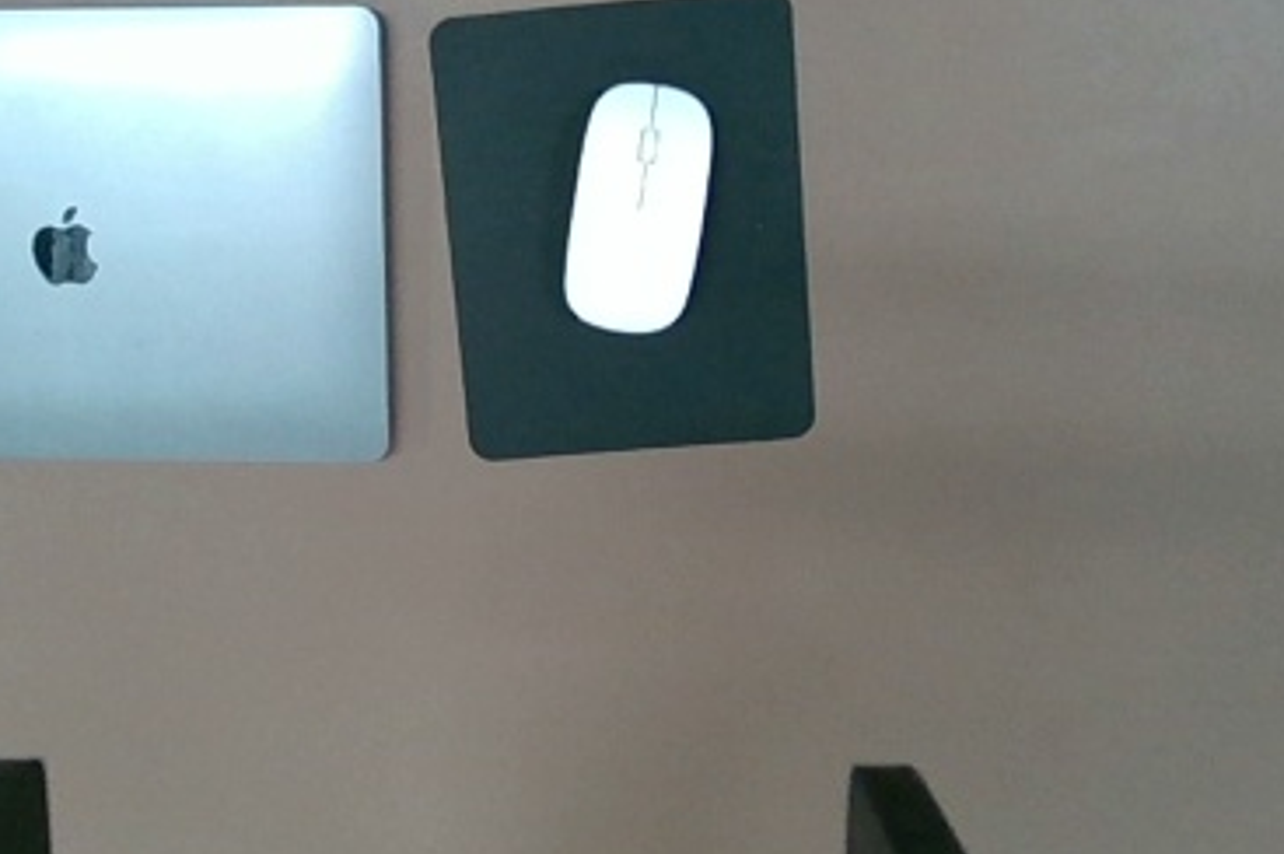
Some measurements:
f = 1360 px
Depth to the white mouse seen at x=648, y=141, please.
0.601 m
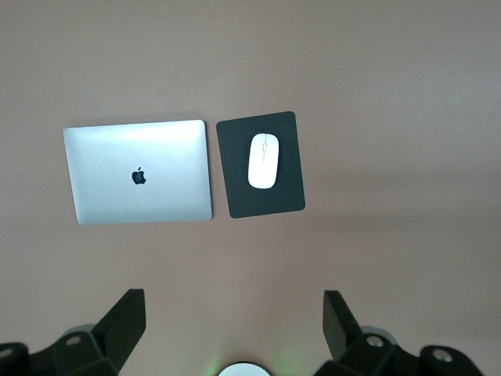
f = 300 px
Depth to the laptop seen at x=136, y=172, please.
0.645 m
